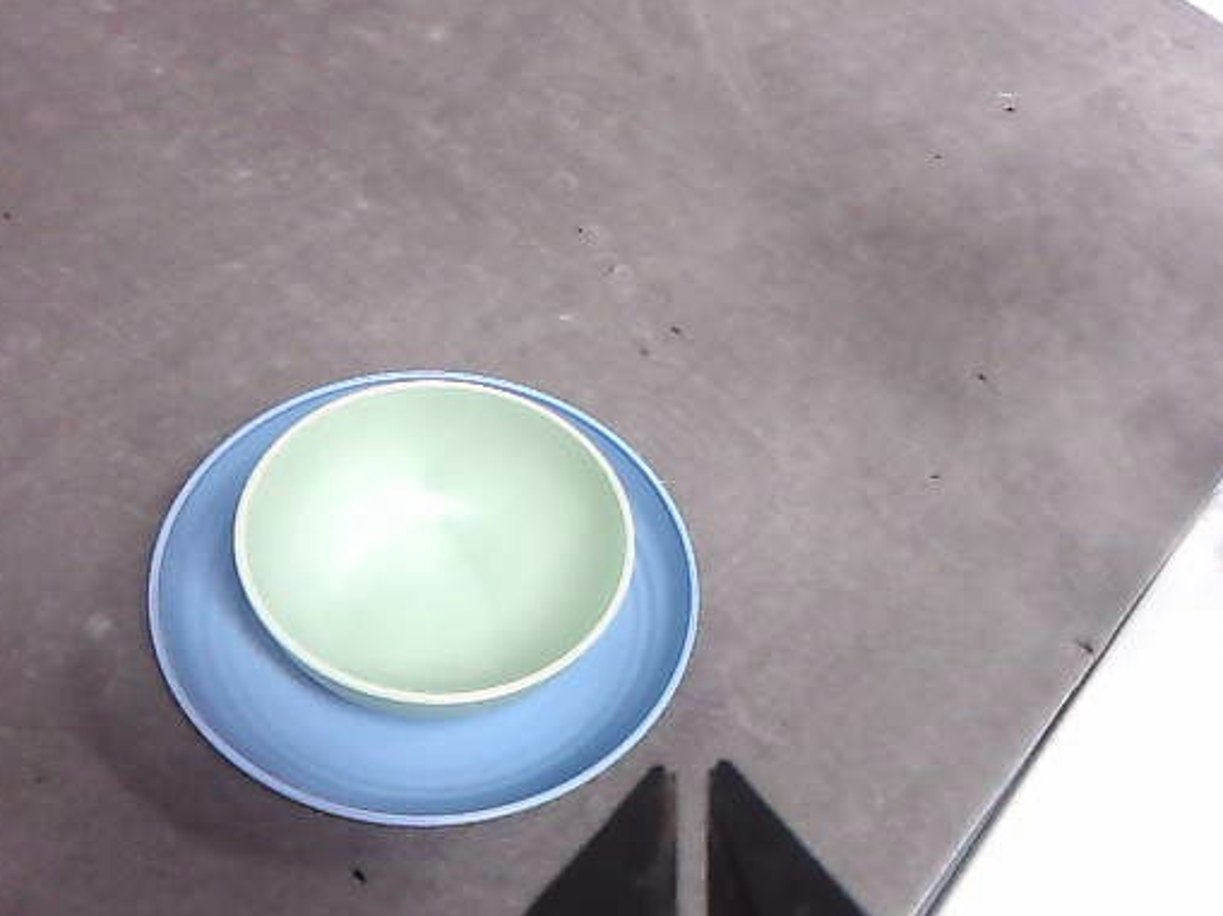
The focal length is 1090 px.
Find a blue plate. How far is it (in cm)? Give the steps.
Position in the image: (364, 763)
Edges: (150, 599), (697, 599)
Apparent size = 697 - 150 = 547 px
Real size ≈ 20.3 cm
Distance from the camera = focal length · real size / apparent size = 1090 · 20.3 / 547 = 40.5 cm
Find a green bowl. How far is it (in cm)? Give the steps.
Position in the image: (431, 534)
Edges: (234, 552), (632, 534)
Apparent size = √((632 - 234)² + (552 - 534)²) = 398 px
Real size ≈ 14.8 cm
Distance from the camera = focal length · real size / apparent size = 1090 · 14.8 / 398 = 40.5 cm
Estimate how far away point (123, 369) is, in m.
0.469
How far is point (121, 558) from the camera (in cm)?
42.1
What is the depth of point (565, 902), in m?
0.090
